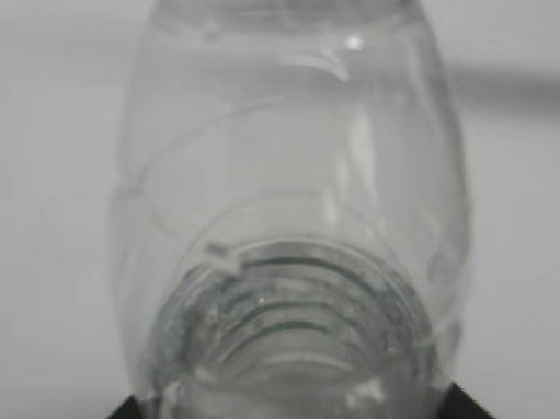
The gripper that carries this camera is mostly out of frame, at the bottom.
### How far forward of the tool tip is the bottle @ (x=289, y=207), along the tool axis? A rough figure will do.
about 0.16 metres

